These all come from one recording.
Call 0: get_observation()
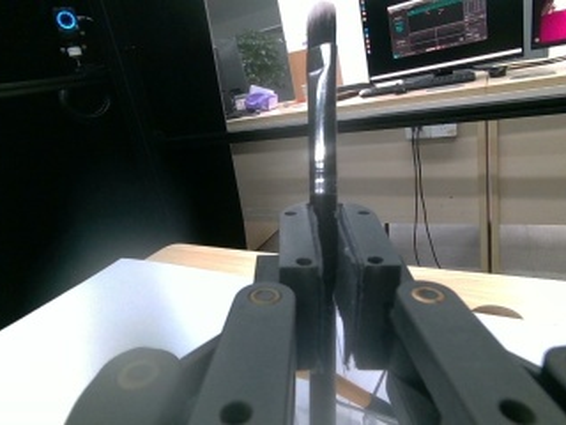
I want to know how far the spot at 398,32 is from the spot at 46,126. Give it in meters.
approx. 1.42 m
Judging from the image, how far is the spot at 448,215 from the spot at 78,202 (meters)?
approx. 1.39 m
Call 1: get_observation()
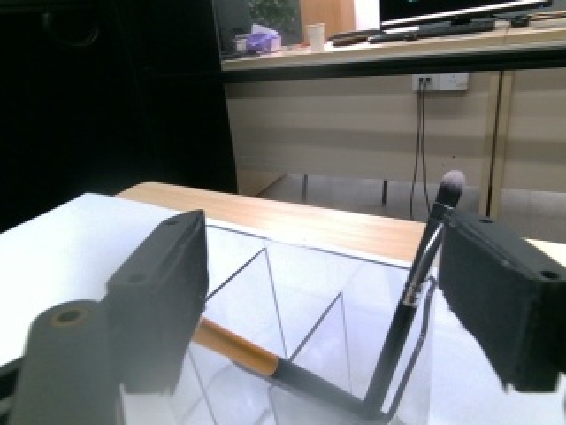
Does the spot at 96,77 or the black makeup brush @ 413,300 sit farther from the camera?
the spot at 96,77
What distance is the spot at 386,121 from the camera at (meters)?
approx. 1.40 m
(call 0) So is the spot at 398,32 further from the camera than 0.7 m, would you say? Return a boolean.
true
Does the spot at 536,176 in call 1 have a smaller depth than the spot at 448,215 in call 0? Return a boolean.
true
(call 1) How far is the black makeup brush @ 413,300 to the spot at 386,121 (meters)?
approx. 1.36 m
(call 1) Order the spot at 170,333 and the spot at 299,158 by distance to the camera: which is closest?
the spot at 170,333
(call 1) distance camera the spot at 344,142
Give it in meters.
approx. 1.54 m
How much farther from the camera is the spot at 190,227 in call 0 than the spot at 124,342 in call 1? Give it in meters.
1.57 m
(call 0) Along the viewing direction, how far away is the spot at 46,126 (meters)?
approx. 1.36 m
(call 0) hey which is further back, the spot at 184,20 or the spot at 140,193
the spot at 140,193
